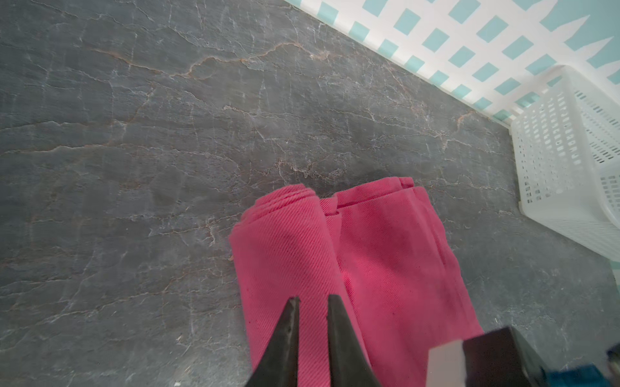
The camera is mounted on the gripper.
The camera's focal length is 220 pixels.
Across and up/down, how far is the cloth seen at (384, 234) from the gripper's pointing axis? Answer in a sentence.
Move the gripper 7.7 centimeters to the right and 6.2 centimeters down.

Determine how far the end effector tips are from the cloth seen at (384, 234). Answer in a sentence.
The cloth seen at (384, 234) is 16.2 centimeters away.

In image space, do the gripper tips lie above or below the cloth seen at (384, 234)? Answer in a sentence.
In the picture, the gripper tips are below the cloth seen at (384, 234).

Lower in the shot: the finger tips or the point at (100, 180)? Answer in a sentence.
The finger tips are lower in the shot.

